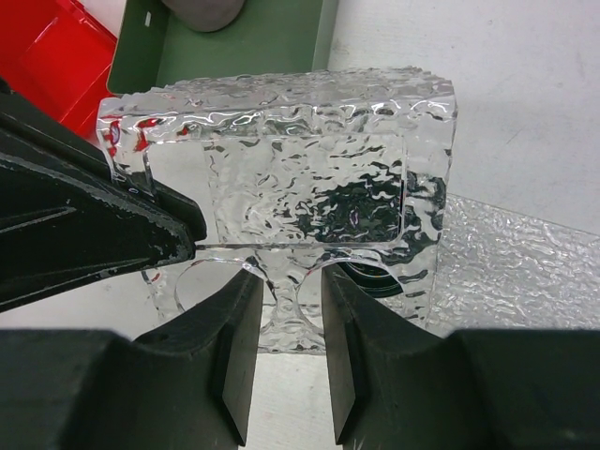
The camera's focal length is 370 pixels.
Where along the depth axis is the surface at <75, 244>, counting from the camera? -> About 115 mm.
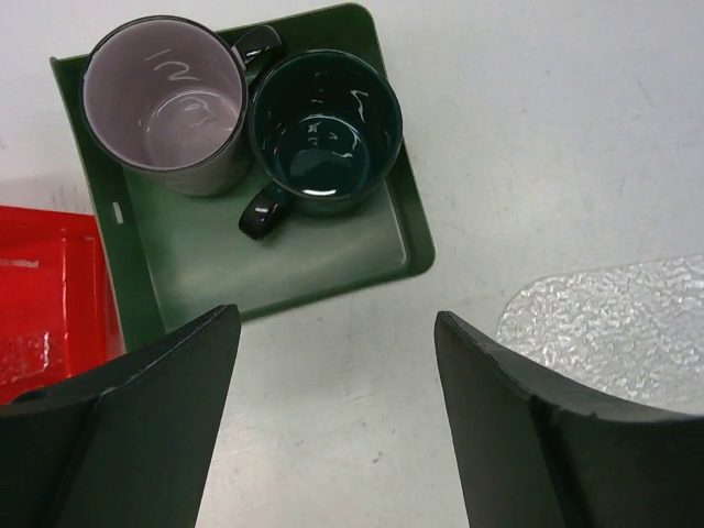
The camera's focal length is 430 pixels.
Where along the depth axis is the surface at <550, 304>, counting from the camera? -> About 342 mm.
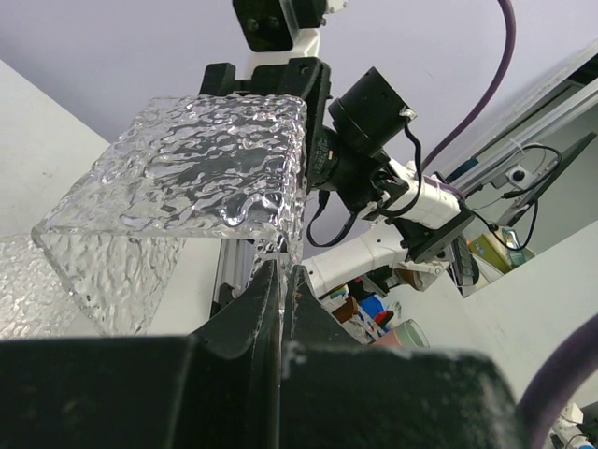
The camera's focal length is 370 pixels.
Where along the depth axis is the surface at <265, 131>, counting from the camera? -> About 150 mm.
